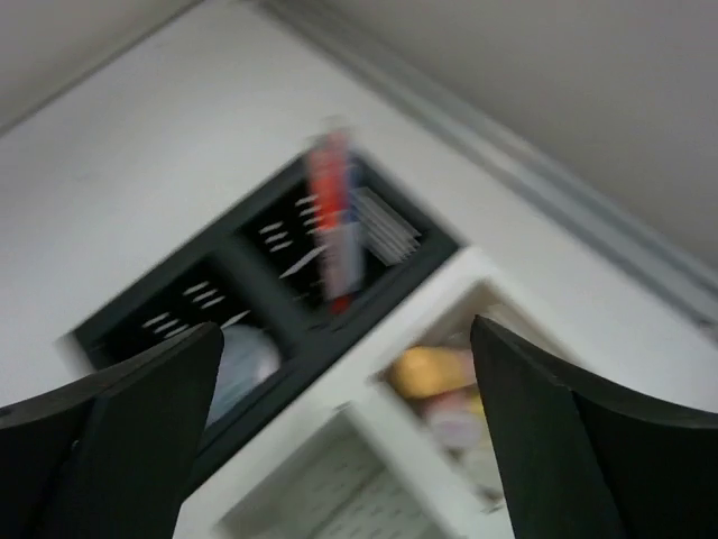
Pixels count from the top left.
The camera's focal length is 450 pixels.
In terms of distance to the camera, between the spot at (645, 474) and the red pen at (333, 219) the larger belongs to the red pen at (333, 219).
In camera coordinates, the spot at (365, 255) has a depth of 28.8 cm.
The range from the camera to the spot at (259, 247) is 26.9 cm.
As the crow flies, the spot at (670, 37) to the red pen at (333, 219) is 27.0 cm.
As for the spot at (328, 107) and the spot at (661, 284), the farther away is the spot at (328, 107).
